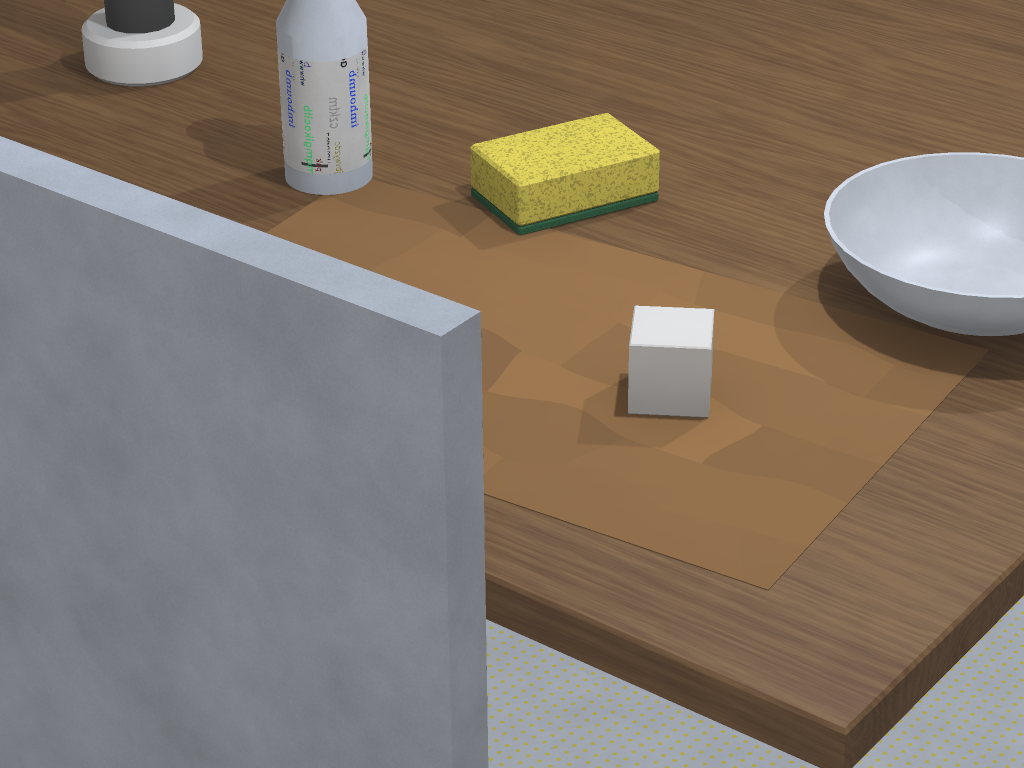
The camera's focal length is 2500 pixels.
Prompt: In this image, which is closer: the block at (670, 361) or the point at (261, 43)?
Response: The block at (670, 361).

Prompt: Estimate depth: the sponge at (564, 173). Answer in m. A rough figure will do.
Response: Around 1.6 m.

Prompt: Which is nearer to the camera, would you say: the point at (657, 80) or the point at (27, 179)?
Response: The point at (27, 179).

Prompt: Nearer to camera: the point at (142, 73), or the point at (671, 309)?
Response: The point at (671, 309).

